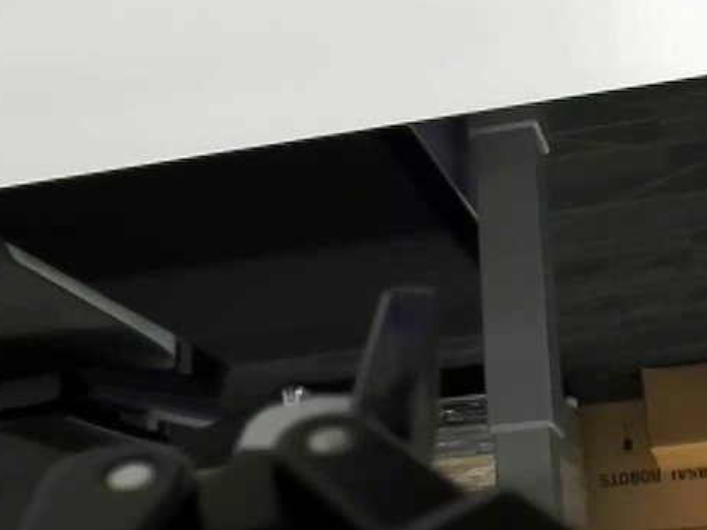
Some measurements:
**Of the two, the spot at pixel (177, 34) and the spot at pixel (18, 349), which is closest to the camera?**
the spot at pixel (177, 34)

**What's the depth of the spot at pixel (336, 468) in this frame? A rough figure will do. Write numbers in words.**
eleven centimetres

**Which is the closer of the two, the spot at pixel (685, 501) or the spot at pixel (489, 146)?**
the spot at pixel (489, 146)

**Any idea how far the spot at pixel (321, 326) is from the spot at pixel (685, 501)? A rough figure will do. Write numbers in words.**
three hundred fourteen centimetres

**What's the depth of the spot at pixel (28, 124) in this frame? A rough figure will do. Write numbers in words.**
fifty-five centimetres

**From the camera, how far is the spot at pixel (321, 326)? A rough figure will do. Write numbers in words.**
one hundred thirty-four centimetres

**Could you work out the distance between the spot at pixel (28, 124) and the spot at pixel (18, 349)? A rough figure will do. Write numbers in words.**
one hundred seven centimetres

